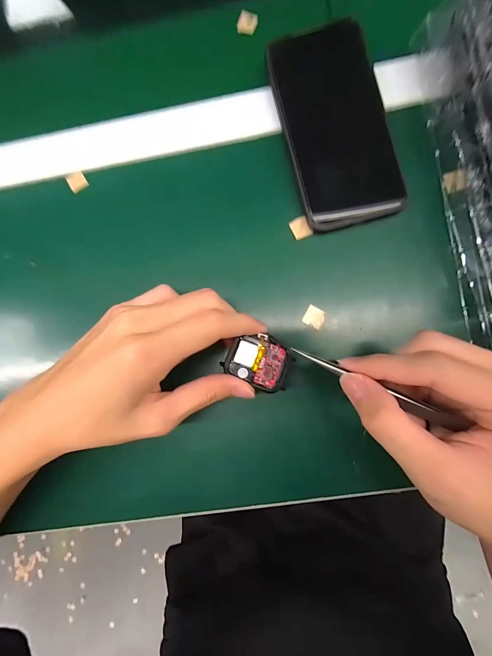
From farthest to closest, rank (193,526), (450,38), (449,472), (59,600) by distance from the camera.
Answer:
1. (59,600)
2. (193,526)
3. (450,38)
4. (449,472)

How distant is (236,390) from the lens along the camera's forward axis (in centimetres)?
18.4

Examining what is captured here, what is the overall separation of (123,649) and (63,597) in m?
0.261

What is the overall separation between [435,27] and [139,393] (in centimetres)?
32.8

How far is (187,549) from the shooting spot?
1.231 feet

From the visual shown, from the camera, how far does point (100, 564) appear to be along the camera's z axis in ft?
3.111

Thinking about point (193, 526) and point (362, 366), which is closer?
point (362, 366)

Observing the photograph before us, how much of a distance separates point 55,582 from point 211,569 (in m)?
1.023

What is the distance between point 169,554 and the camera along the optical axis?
1.237 feet

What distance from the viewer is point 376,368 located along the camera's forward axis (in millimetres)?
160

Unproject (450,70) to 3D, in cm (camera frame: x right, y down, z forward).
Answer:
(14.9, -18.7, 19.9)

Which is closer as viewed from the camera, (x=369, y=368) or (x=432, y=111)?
(x=369, y=368)

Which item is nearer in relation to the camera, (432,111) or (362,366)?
(362,366)

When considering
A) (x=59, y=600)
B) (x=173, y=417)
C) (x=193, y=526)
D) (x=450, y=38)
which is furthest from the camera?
(x=59, y=600)

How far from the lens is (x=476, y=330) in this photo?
0.203 metres

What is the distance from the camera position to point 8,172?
25.4 centimetres

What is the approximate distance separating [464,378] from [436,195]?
0.525 feet

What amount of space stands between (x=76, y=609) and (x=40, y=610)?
12.1 cm

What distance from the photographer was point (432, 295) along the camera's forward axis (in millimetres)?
229

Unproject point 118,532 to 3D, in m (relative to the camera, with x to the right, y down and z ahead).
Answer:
(-0.437, 0.703, 0.942)

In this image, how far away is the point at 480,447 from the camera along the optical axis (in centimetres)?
13.7

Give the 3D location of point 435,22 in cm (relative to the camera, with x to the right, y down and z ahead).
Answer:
(13.8, -22.1, 19.9)

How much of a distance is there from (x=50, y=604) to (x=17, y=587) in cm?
15.3
